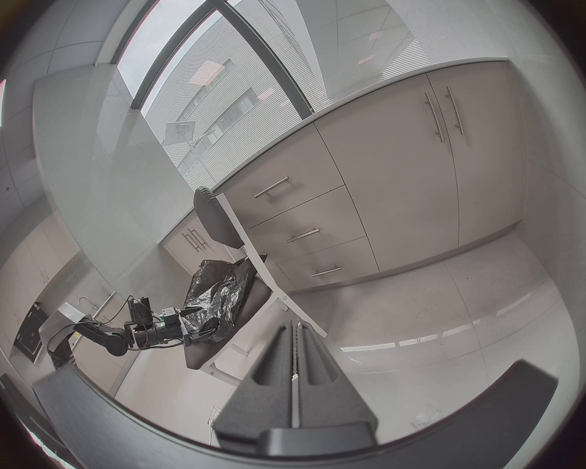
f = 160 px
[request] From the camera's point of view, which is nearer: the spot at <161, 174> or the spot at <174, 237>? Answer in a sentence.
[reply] Comparing the spot at <161, 174> with the spot at <174, 237>, the nearer to the camera is the spot at <174, 237>.
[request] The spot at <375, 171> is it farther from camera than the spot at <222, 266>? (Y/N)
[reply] N.
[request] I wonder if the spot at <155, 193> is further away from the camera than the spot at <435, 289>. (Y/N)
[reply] Y.
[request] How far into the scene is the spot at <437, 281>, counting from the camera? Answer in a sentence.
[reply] The spot at <437, 281> lies at roughly 57.5 cm from the camera.
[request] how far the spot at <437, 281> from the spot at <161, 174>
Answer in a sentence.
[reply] In the real scene, the spot at <437, 281> and the spot at <161, 174> are separated by 198.8 cm, point to point.
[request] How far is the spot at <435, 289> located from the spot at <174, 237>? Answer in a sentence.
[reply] The spot at <435, 289> and the spot at <174, 237> are 144.4 cm apart.
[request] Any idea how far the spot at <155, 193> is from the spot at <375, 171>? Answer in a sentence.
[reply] The actual distance between the spot at <155, 193> and the spot at <375, 171> is close to 146.9 cm.
